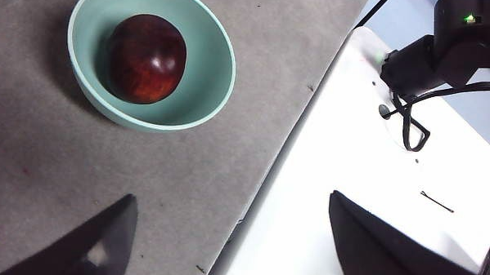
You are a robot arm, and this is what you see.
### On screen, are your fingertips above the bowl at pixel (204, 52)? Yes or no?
No

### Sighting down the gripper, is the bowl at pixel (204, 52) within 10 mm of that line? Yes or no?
No

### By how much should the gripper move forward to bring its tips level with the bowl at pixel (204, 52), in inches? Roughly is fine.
8 in

